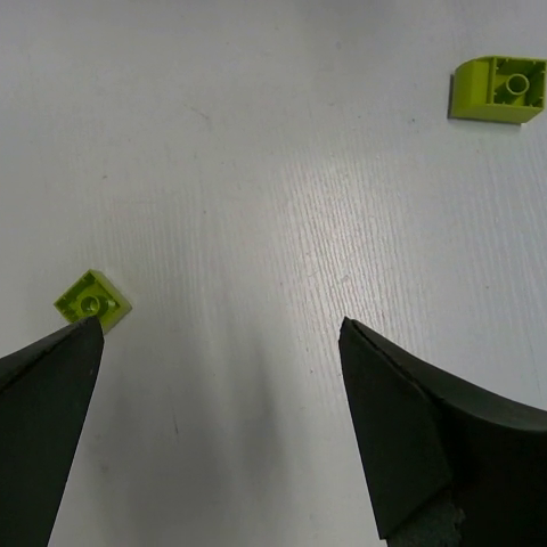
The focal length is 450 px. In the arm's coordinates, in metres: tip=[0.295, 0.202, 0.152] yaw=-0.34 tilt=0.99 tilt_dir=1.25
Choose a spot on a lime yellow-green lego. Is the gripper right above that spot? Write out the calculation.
Lime yellow-green lego: pixel (495, 88)
Spot straight below the gripper: (236, 329)
Gap right in the picture ≈ 0.162 m
Gap up in the picture ≈ 0.151 m
Picture right, in the arm's axes = (cos(yaw), sin(yaw)) = (cos(-0.34), sin(-0.34)) = (0.943, -0.333)
Picture up, in the arm's axes = (-sin(yaw), cos(yaw)) = (0.333, 0.943)
Move = gap right × picture right + gap up × picture up = 0.162 × (0.943, -0.333) + 0.151 × (0.333, 0.943) = (0.203, 0.088) m
Goal = tip + move = (0.295, 0.202) + (0.203, 0.088) = (0.498, 0.290) m
Length of the move = √(0.203² + 0.088²) = 0.221 m
Lined up (within 0.02 m)? 0.221 ≥ 0.02, so no
